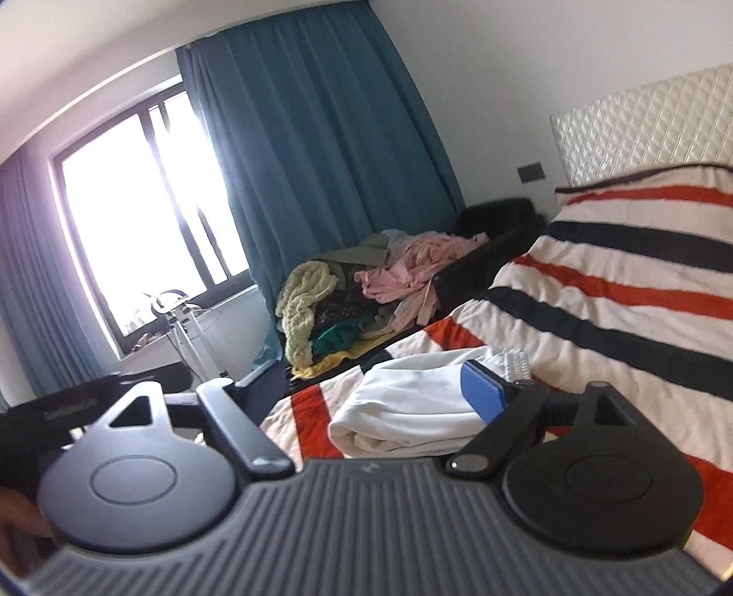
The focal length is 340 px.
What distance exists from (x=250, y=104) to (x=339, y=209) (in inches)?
33.04

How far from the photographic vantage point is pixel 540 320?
72.3 centimetres

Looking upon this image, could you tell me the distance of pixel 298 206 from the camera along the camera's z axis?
184.9 centimetres

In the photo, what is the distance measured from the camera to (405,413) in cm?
57.9

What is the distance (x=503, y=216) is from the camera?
5.787 ft

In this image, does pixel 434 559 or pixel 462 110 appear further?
pixel 462 110

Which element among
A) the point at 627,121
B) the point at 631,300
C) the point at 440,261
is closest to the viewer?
the point at 631,300

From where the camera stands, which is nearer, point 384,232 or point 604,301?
point 604,301

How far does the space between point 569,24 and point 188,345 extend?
2344 mm

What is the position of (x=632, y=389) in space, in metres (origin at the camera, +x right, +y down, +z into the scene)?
(0.413, 0.164, 0.410)

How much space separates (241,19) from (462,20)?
4.216 ft

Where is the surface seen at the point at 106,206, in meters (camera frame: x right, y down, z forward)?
(-1.732, -0.512, 1.672)

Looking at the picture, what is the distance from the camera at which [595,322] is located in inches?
24.41

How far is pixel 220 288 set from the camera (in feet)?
6.310

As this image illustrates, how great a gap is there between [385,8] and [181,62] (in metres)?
1.361

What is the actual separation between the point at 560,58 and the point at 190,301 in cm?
229.1

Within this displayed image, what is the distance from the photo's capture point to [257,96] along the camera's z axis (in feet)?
5.591

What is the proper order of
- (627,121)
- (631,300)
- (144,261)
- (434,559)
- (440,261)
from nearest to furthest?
(434,559) < (631,300) < (627,121) < (440,261) < (144,261)

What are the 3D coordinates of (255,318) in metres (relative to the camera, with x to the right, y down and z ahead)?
(-0.680, 0.189, 1.884)

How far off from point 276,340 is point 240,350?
0.941ft

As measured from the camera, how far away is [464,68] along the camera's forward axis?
4.894ft

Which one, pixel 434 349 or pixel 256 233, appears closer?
pixel 434 349

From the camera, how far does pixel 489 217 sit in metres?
1.871
